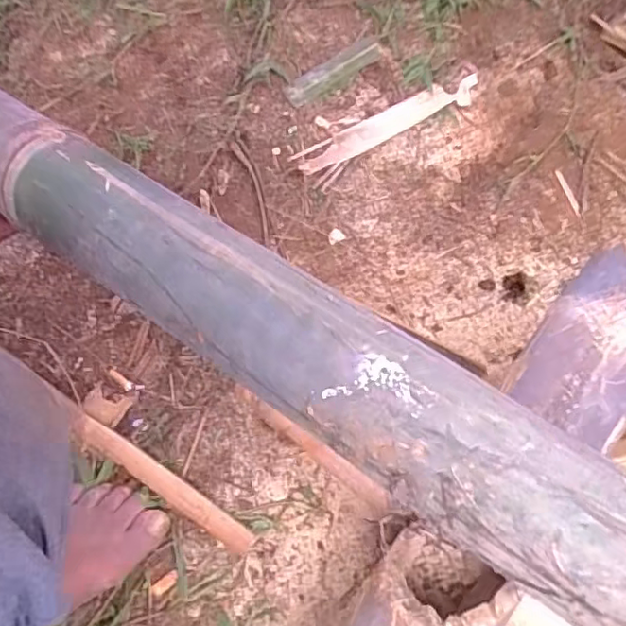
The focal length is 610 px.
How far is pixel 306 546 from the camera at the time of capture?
59.0cm

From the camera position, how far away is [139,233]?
409 millimetres

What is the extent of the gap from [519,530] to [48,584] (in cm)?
23.9

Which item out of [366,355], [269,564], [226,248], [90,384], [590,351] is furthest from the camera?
[90,384]

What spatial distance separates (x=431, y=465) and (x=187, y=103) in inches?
24.39

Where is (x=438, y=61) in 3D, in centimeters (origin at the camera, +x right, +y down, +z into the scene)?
(16.6, -33.2, 79.7)

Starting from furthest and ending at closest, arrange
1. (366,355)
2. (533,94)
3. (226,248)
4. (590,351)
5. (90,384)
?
(533,94) → (90,384) → (590,351) → (226,248) → (366,355)

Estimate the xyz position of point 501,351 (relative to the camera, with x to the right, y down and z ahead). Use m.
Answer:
(0.203, 0.041, 0.651)

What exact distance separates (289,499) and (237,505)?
0.052m

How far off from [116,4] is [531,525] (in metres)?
0.848

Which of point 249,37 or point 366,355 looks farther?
point 249,37

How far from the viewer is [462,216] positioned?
712 mm

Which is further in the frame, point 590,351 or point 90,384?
point 90,384

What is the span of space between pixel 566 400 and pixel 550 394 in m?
0.012

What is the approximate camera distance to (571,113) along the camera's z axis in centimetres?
75.8

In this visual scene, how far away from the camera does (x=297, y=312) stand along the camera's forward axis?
1.198ft

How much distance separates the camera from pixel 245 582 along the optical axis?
583mm

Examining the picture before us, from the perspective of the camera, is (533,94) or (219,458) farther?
(533,94)

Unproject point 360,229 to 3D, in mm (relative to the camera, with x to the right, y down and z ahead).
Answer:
(56, -98, 713)

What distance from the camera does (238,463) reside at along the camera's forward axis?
2.039ft

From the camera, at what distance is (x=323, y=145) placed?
751 mm

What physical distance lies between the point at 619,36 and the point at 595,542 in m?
0.754

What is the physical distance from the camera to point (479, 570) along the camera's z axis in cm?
50.3
